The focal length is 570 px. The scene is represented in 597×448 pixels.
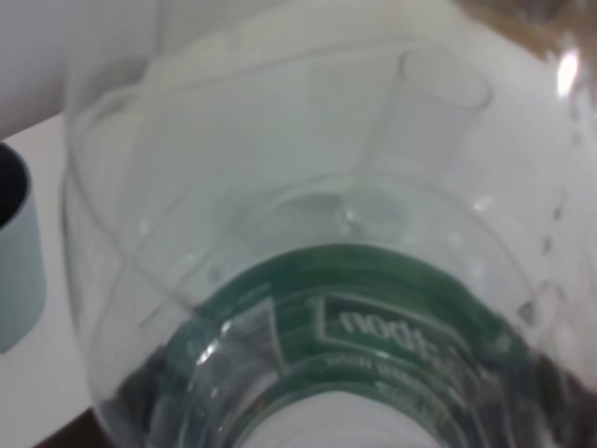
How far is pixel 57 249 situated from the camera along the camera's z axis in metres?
0.28
